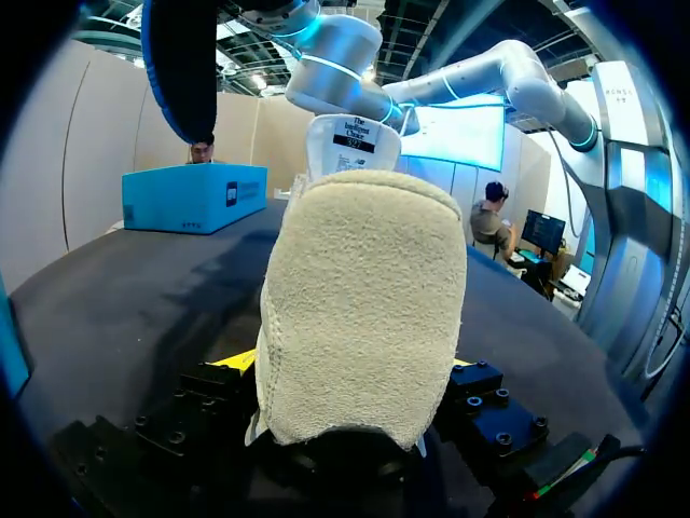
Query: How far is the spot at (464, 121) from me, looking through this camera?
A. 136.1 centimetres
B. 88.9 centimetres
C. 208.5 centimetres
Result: A
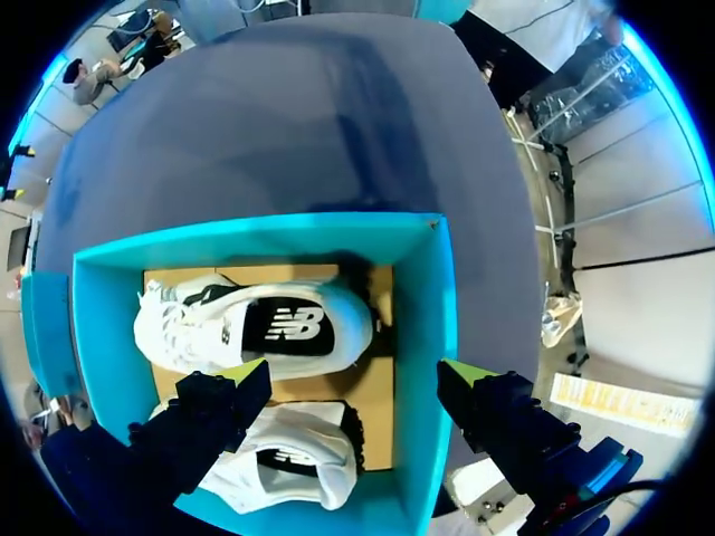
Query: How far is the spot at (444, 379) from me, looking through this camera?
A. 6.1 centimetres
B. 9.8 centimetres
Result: B
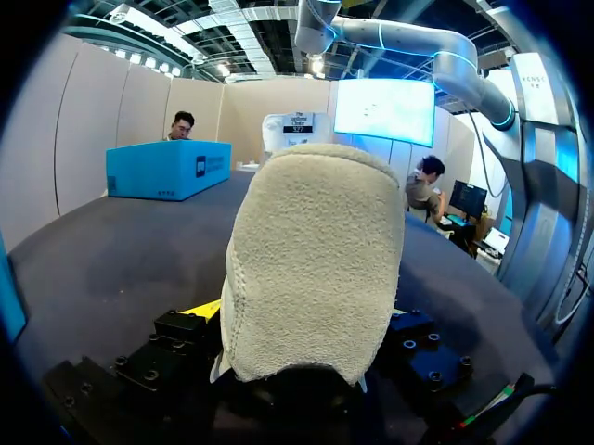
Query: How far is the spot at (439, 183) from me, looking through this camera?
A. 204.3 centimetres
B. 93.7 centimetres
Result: A
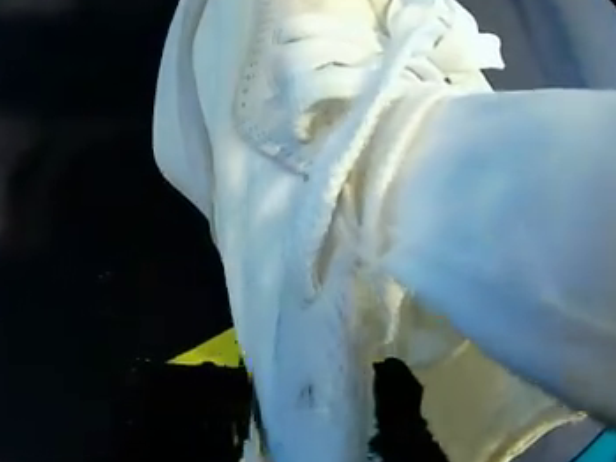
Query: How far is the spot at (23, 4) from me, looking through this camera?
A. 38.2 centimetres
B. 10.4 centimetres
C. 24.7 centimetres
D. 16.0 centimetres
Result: B
